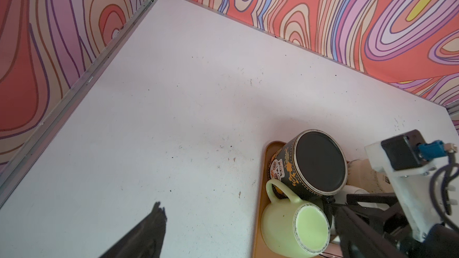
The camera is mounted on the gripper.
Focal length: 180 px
Input: Would you need to subtract from the black mug at (x=309, y=163)'s x-coordinate to reach the centre's x?
Output: yes
Input: When listing objects in order starting from the image's right edge, does the black mug at (x=309, y=163) come before or after the gripper?
Output: before
